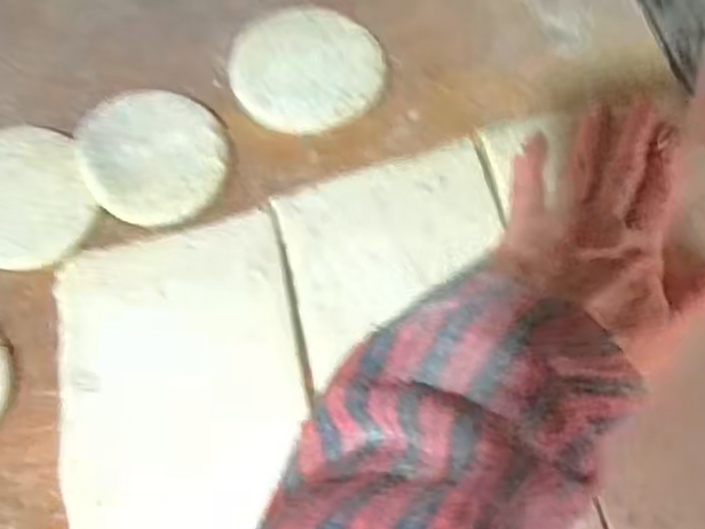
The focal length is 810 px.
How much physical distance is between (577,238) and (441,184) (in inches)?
3.03

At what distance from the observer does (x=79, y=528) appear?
0.361 m

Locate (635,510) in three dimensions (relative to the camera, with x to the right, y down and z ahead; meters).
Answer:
(0.124, 0.107, 0.350)

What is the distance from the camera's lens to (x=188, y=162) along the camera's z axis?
0.418 m

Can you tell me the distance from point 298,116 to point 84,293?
14.0 cm

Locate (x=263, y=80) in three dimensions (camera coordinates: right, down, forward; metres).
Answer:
(-0.047, -0.097, 0.431)

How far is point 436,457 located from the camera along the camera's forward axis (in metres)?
0.243

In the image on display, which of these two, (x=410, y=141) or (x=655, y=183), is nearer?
(x=655, y=183)

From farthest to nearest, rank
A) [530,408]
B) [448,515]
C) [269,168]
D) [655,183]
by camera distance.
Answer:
[269,168], [655,183], [530,408], [448,515]

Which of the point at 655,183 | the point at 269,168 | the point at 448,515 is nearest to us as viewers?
the point at 448,515

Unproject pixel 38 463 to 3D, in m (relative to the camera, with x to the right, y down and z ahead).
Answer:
(-0.148, 0.094, 0.385)

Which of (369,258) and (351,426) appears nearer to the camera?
(351,426)

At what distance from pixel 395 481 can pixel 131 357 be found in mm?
190

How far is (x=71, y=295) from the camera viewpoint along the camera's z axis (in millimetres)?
399

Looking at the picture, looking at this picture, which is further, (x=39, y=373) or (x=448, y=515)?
(x=39, y=373)

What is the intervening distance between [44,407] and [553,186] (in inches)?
10.58

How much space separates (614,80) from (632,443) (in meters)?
0.190

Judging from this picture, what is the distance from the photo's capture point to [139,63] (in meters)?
0.450

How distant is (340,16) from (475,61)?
78mm

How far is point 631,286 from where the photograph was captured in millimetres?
354

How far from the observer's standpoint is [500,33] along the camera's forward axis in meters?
0.450

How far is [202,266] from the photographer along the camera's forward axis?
40.0 cm

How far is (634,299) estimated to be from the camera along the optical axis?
352 mm
